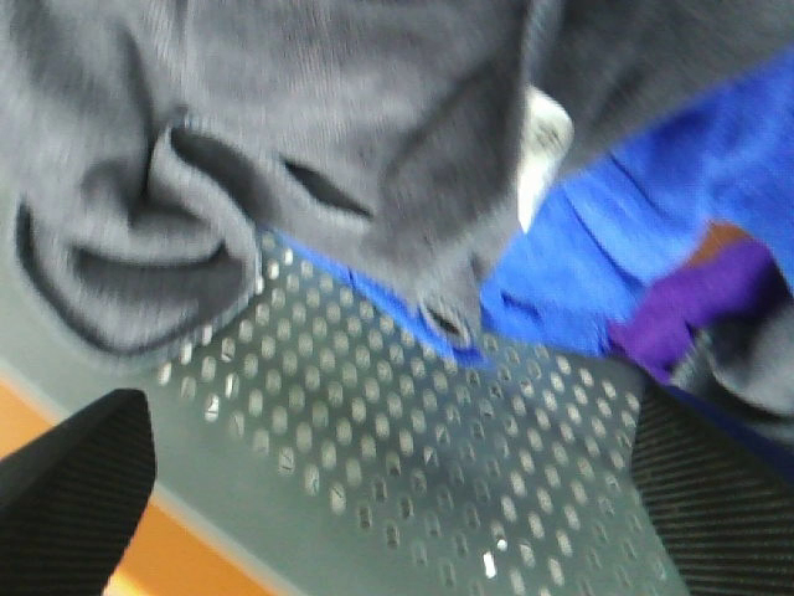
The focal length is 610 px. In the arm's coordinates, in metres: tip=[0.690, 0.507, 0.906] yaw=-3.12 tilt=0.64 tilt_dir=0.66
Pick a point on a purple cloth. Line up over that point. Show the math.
Purple cloth: at (695, 304)
Spot straight below the gripper: (563, 187)
Offset right in the picture: about 0.051 m
Offset up in the picture: about -0.054 m
Picture right, in the arm's axes = (cos(yaw), sin(yaw)) = (cos(-3.12), sin(-3.12)) = (-1.000, -0.022)
Picture up, in the arm's axes = (-sin(yaw), cos(yaw)) = (0.022, -1.000)
Move = offset right * picture right + offset up * picture up = 0.051 * (-1.000, -0.022) + (-0.054) * (0.022, -1.000) = (-0.052, 0.053) m
New position = tip + move = (0.690, 0.507) + (-0.052, 0.053) = (0.638, 0.560) m
Length of the move = sqrt((-0.052)^2 + 0.053^2) = 0.074 m
Already lined up (within 0.02 m)? 0.074 >= 0.02, so no
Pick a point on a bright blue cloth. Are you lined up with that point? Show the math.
Bright blue cloth: at (620, 248)
Spot straight below the gripper: (563, 187)
Offset right in the picture: about 0.022 m
Offset up in the picture: about -0.017 m
Picture right, in the arm's axes = (cos(yaw), sin(yaw)) = (cos(-3.12), sin(-3.12)) = (-1.000, -0.022)
Picture up, in the arm's axes = (-sin(yaw), cos(yaw)) = (0.022, -1.000)
Move = offset right * picture right + offset up * picture up = 0.022 * (-1.000, -0.022) + (-0.017) * (0.022, -1.000) = (-0.022, 0.017) m
New position = tip + move = (0.690, 0.507) + (-0.022, 0.017) = (0.668, 0.524) m
Length of the move = sqrt((-0.022)^2 + 0.017^2) = 0.028 m
Lined up (within 0.02 m)? 0.028 >= 0.02, so no
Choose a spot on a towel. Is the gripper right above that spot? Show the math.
Towel: at (312, 138)
Spot straight below the gripper: (563, 187)
Offset right in the picture: about -0.078 m
Offset up in the picture: about 0.003 m
Picture right, in the arm's axes = (cos(yaw), sin(yaw)) = (cos(-3.12), sin(-3.12)) = (-1.000, -0.022)
Picture up, in the arm's axes = (-sin(yaw), cos(yaw)) = (0.022, -1.000)
Move = offset right * picture right + offset up * picture up = -0.078 * (-1.000, -0.022) + 0.003 * (0.022, -1.000) = (0.078, -0.001) m
New position = tip + move = (0.690, 0.507) + (0.078, -0.001) = (0.768, 0.506) m
Length of the move = sqrt(0.078^2 + (-0.001)^2) = 0.078 m
Lined up (within 0.02 m)? 0.078 >= 0.02, so no
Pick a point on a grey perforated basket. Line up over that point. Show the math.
Grey perforated basket: at (410, 435)
Spot straight below the gripper: (563, 187)
Offset right in the picture: about -0.022 m
Offset up in the picture: about -0.087 m
Picture right, in the arm's axes = (cos(yaw), sin(yaw)) = (cos(-3.12), sin(-3.12)) = (-1.000, -0.022)
Picture up, in the arm's axes = (-sin(yaw), cos(yaw)) = (0.022, -1.000)
Move = offset right * picture right + offset up * picture up = -0.022 * (-1.000, -0.022) + (-0.087) * (0.022, -1.000) = (0.020, 0.087) m
New position = tip + move = (0.690, 0.507) + (0.020, 0.087) = (0.710, 0.594) m
Length of the move = sqrt(0.020^2 + 0.087^2) = 0.089 m
Already lined up (within 0.02 m)? 0.089 >= 0.02, so no
